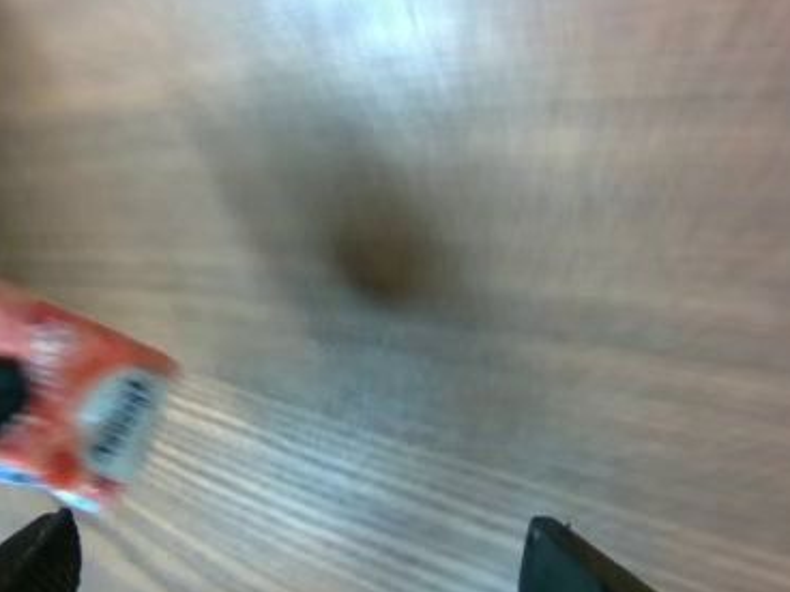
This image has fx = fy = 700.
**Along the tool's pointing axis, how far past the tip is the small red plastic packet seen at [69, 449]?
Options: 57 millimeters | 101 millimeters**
101 millimeters

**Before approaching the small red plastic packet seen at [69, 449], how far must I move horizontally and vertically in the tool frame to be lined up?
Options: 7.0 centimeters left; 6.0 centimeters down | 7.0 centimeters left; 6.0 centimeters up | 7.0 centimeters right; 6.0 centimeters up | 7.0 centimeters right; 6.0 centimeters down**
7.0 centimeters left; 6.0 centimeters down

